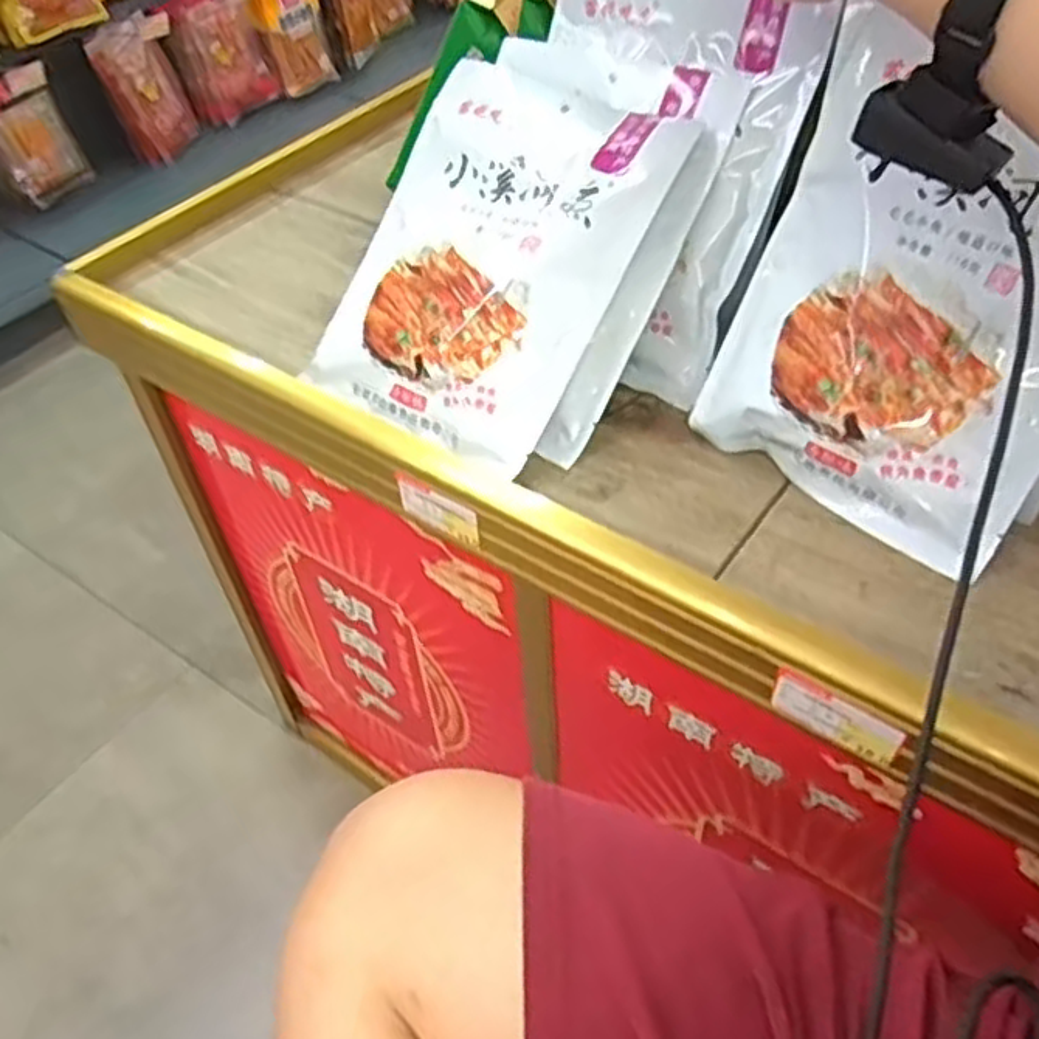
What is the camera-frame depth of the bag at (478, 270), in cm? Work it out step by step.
Edges: (584, 98), (416, 435)
Actual size across the line of sight ≈ 26.3 cm
Size in the image = √((584 - 416)² + (435 - 98)²) = 377 px
Focal length ≈ 930 px
Distance = focal length × actual size / size in the image = 930 × 26.3 / 377 = 64.9 cm
